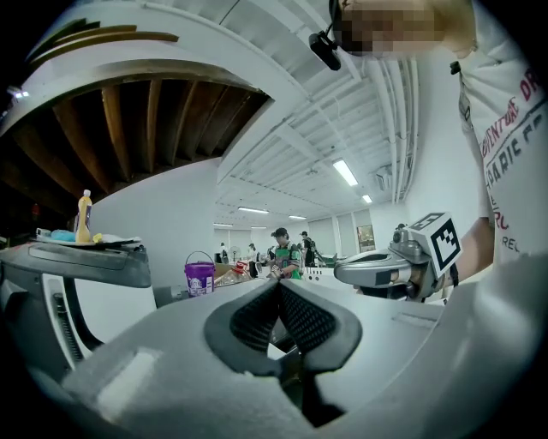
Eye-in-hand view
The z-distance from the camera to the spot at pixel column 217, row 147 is 1757 mm.
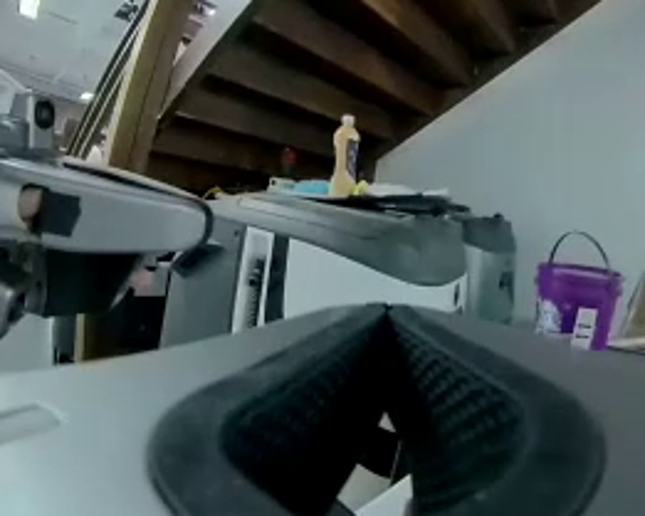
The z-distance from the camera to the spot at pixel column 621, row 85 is 1216 mm.
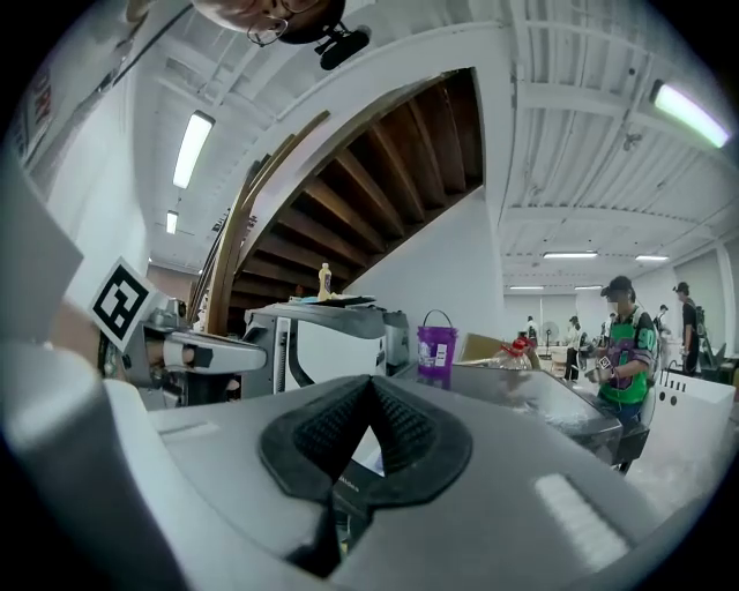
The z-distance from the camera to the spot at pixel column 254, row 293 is 1505 mm.
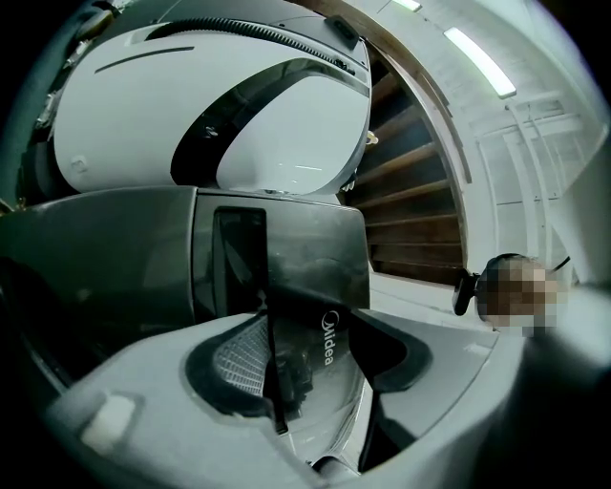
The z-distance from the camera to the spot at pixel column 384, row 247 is 1773 mm.
